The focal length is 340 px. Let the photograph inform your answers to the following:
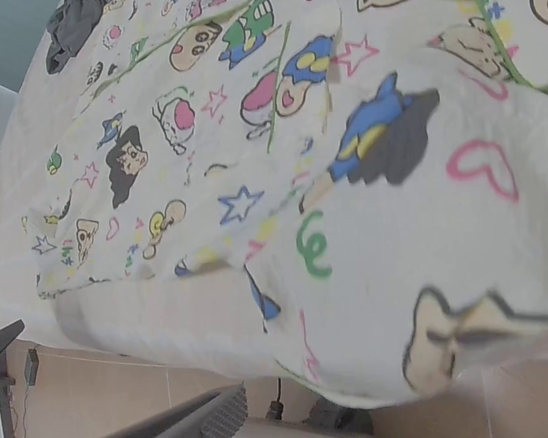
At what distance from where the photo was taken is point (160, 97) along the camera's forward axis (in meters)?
0.26

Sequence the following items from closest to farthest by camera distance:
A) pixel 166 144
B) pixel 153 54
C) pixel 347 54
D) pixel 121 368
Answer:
pixel 347 54
pixel 166 144
pixel 153 54
pixel 121 368

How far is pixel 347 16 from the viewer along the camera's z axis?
6.18 inches

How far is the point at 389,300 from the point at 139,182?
0.23 metres

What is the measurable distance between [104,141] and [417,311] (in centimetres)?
33.1

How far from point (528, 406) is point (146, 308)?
1.685 ft

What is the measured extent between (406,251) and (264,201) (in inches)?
4.07

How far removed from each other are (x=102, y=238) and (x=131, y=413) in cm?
96.4

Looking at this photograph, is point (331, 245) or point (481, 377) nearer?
point (331, 245)

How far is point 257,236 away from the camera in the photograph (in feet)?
0.44

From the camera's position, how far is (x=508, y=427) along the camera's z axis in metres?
0.37

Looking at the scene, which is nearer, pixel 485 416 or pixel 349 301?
pixel 349 301

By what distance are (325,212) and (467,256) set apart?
53 mm

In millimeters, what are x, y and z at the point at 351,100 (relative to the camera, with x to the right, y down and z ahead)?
(32, -52, 139)

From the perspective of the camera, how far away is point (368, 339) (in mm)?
81

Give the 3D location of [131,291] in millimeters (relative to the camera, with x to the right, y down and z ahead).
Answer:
(-107, 52, 254)

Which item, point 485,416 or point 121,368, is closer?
point 485,416

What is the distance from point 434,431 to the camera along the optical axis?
44.2cm

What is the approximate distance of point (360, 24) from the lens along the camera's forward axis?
0.486ft

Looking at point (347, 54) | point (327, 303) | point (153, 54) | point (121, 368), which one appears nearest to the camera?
point (327, 303)

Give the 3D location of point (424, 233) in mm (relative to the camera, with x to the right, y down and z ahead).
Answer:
(33, 3, 70)

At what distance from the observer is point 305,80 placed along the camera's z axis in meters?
0.16

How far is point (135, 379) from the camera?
995mm
